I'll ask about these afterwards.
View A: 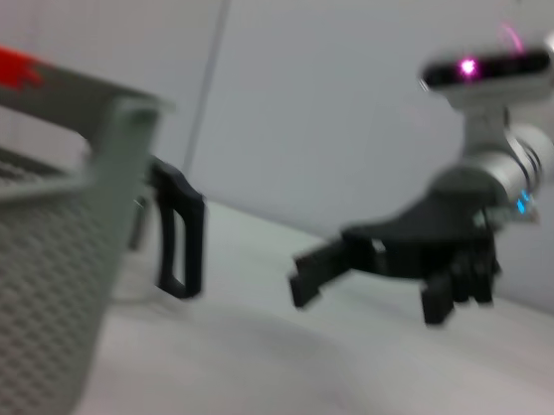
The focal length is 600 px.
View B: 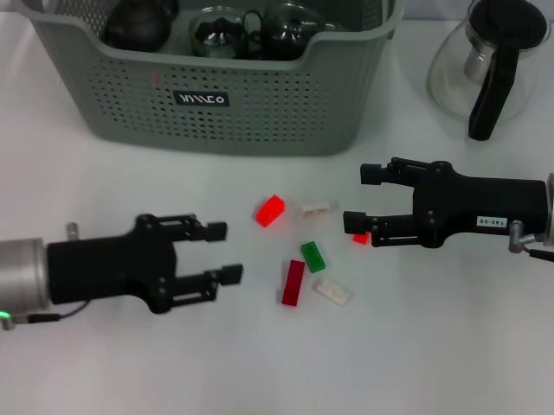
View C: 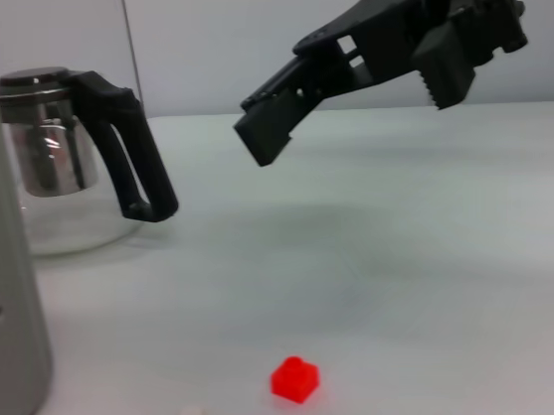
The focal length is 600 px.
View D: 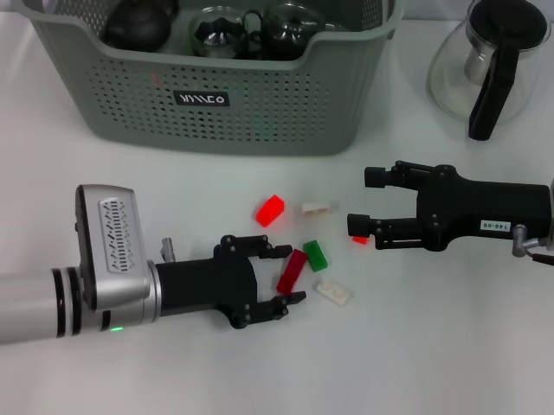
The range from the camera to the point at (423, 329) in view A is 25.3 inches.
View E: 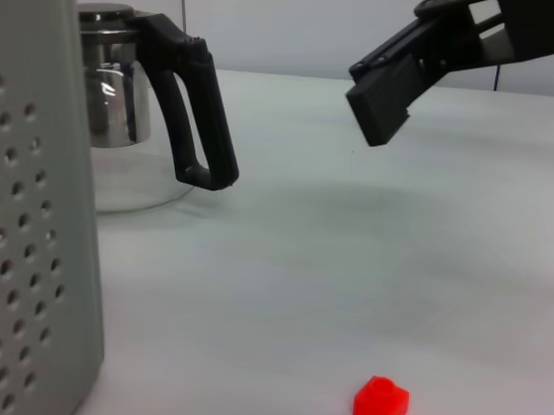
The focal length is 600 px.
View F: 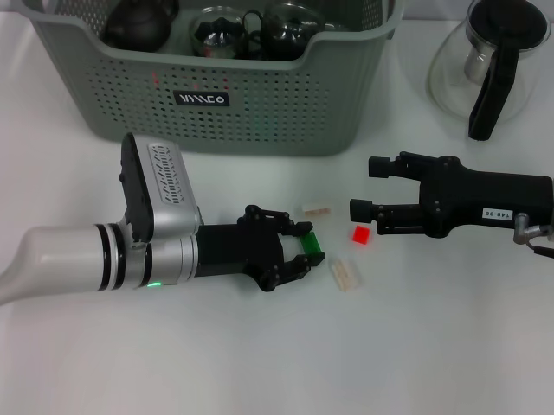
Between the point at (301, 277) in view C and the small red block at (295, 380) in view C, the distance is 4.3 inches.
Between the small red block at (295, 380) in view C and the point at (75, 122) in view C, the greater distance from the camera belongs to the point at (75, 122) in view C.
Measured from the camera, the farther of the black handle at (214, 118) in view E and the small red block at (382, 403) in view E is the black handle.
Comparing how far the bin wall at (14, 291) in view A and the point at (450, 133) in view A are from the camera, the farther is the point at (450, 133) in view A.
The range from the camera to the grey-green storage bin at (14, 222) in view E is 6.8 inches.
